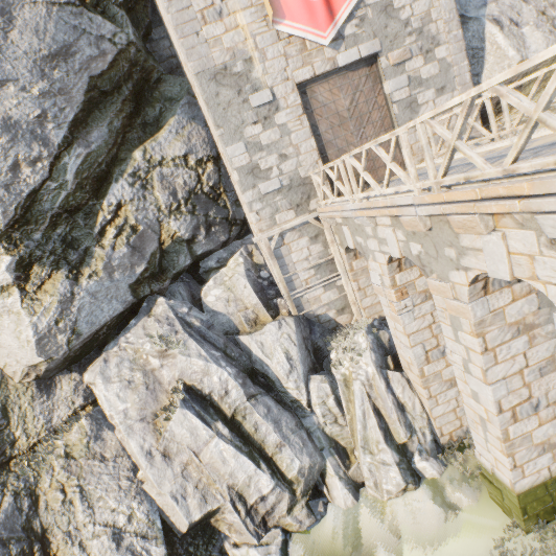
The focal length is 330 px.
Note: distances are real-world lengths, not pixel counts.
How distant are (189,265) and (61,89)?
22.6 ft

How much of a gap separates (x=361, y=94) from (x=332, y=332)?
28.0 ft

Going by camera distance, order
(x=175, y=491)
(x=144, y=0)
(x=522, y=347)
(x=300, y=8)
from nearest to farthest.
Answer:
(x=522, y=347), (x=175, y=491), (x=300, y=8), (x=144, y=0)

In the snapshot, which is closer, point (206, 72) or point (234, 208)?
point (206, 72)

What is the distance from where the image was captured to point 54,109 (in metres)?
10.4

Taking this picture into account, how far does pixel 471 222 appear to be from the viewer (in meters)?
5.03

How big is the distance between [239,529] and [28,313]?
9.29m

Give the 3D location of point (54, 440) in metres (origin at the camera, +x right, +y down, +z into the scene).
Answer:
(-7.41, 5.41, 10.64)

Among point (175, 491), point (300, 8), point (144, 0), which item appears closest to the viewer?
point (175, 491)

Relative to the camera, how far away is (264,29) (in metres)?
10.9

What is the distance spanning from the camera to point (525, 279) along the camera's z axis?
4.79 meters

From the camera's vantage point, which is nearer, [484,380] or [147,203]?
[484,380]

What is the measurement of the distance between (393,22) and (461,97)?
9614 millimetres

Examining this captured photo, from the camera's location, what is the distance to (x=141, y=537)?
9446 millimetres

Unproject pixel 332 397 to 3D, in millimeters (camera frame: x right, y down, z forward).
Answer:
(1837, 4061, 11083)

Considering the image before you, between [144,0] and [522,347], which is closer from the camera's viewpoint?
[522,347]

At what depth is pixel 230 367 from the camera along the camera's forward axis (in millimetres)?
10890

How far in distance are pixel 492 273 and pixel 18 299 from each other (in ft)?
40.5

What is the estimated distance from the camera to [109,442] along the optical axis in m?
10.7

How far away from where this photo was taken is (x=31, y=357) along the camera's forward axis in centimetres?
1031

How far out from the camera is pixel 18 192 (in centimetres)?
986

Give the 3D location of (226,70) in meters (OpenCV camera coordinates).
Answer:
(-1.65, -6.50, 10.92)

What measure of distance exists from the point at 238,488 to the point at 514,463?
24.1ft
